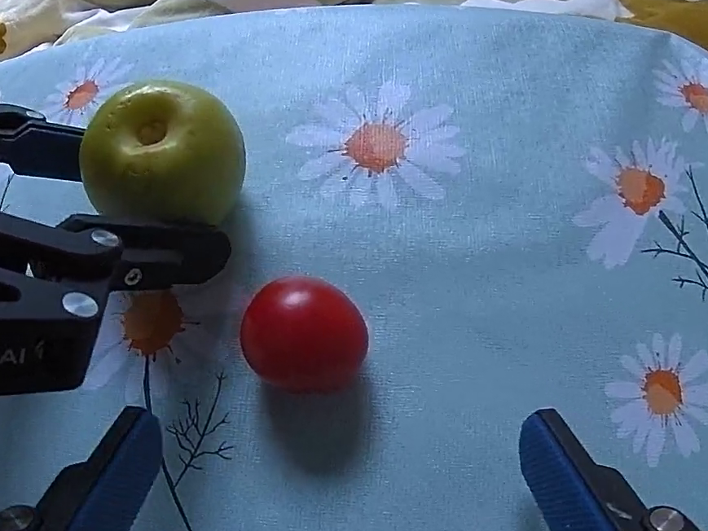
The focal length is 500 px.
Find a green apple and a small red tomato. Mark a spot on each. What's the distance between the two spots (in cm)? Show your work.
Green apple: pixel (161, 153), depth ≈ 12.8 cm
Small red tomato: pixel (301, 330), depth ≈ 12.4 cm
Gap across the image ≈ 6.1 cm
Depth gap = 12.8 − 12.4 = 0.4 cm
Straight-line distance = √(gap across the image² + depth gap²) = √(6.1² + 0.4²) = 6.1 cm
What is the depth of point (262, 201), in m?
0.170
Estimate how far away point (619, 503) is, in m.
0.072
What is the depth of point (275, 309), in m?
0.127
